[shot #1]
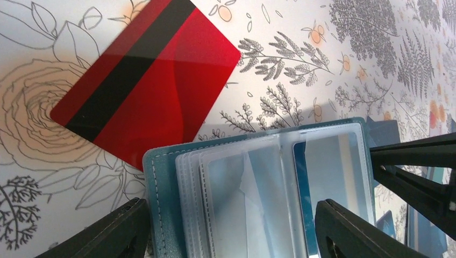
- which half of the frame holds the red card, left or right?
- Left
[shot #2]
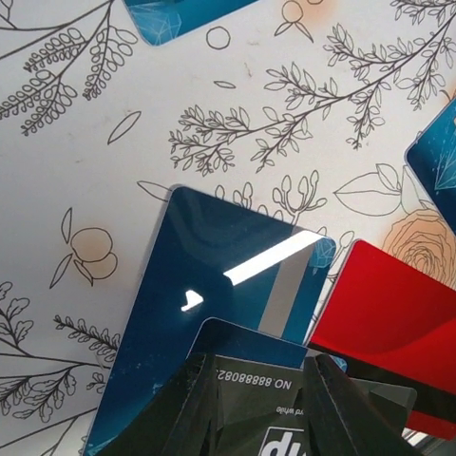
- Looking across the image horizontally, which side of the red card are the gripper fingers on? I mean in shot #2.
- Left
